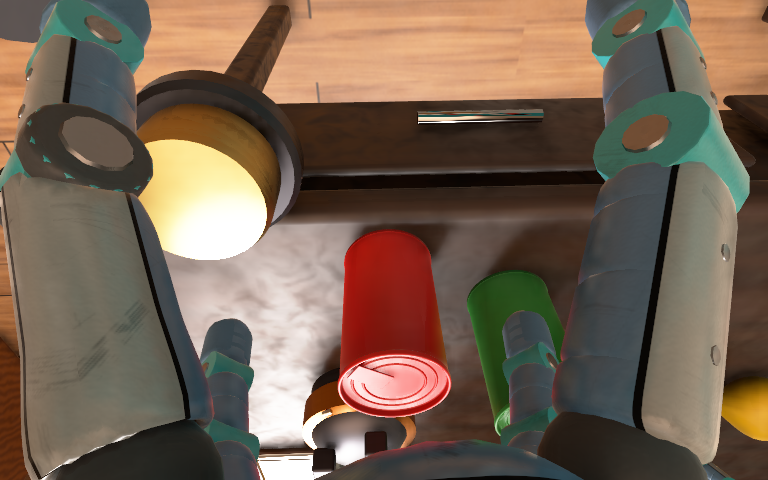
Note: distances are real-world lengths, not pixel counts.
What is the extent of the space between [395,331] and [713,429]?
218 mm

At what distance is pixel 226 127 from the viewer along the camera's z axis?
0.782ft

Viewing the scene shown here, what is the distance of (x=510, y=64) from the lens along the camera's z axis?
0.992 meters

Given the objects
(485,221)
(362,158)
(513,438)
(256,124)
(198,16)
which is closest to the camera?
(513,438)

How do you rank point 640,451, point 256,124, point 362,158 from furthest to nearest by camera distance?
point 362,158 > point 256,124 > point 640,451

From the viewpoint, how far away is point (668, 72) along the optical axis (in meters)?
0.064

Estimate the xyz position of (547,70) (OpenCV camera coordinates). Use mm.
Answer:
(364, -377, 1003)

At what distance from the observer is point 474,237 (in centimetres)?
33.8

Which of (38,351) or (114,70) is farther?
(114,70)

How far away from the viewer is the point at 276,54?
760 mm

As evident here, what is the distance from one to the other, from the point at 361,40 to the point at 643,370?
1.005 metres

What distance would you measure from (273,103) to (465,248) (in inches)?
6.84

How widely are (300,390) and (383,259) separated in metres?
0.228

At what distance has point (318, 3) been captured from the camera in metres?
0.901

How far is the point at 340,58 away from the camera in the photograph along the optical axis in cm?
97.1

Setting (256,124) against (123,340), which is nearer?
(123,340)

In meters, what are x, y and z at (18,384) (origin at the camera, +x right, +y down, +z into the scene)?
(-1.281, 0.506, 1.580)

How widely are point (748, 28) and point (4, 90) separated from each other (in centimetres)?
161.5

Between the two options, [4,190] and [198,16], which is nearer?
[4,190]

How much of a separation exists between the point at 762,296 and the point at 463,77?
2.477 ft

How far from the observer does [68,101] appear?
0.061 m

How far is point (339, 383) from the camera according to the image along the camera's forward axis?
262 millimetres

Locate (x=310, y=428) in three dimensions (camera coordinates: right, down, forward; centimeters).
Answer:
(-6.9, 17.6, 42.2)
